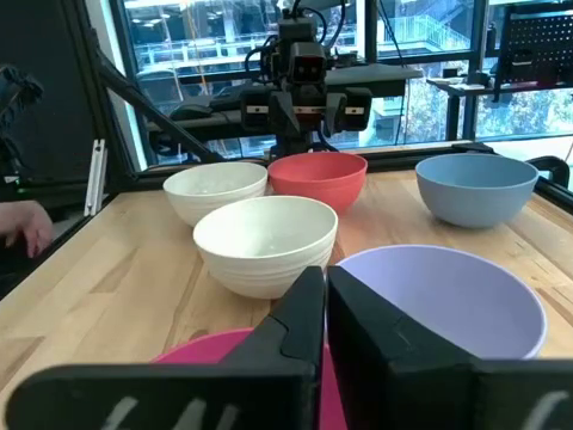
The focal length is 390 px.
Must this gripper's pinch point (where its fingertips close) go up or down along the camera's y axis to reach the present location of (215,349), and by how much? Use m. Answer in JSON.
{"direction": "down", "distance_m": 0.066}

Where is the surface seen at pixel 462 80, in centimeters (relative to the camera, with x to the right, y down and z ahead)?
(115.6, -88.1, 252.6)

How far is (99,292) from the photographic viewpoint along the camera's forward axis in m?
0.451

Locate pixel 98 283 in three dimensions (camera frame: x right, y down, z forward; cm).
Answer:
(-22.8, 8.3, 47.1)

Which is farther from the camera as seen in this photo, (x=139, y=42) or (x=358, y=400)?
(x=139, y=42)

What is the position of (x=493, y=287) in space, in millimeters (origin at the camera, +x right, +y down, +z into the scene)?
(159, 55, 295)

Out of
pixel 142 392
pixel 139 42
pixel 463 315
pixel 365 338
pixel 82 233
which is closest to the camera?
pixel 142 392

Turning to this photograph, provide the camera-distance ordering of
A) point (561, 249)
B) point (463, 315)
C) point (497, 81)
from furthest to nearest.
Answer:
point (497, 81), point (561, 249), point (463, 315)

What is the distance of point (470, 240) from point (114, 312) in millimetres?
430

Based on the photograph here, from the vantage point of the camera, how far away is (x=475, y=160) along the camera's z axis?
56.4 centimetres

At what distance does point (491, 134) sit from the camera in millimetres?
3640

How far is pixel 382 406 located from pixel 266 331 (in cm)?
2.2

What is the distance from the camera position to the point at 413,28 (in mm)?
3671

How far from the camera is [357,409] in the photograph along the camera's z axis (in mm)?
74

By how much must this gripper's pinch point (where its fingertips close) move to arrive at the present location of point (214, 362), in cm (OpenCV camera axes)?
(-5.7, 7.4, 13.5)

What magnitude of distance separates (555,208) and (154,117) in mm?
681

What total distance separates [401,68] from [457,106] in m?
1.582

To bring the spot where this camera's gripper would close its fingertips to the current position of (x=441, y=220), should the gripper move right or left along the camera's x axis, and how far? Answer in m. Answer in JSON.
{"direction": "right", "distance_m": 0.208}

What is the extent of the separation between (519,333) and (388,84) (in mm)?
945

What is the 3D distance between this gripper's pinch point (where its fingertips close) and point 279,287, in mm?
248

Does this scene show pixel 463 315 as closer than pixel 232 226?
Yes

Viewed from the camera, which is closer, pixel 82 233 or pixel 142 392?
pixel 142 392

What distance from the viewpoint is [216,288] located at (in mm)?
438

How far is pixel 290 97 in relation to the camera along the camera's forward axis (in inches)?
21.53

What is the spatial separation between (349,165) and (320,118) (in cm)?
8.9

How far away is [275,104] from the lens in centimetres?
53.9

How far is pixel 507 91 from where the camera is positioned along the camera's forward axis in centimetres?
222.1
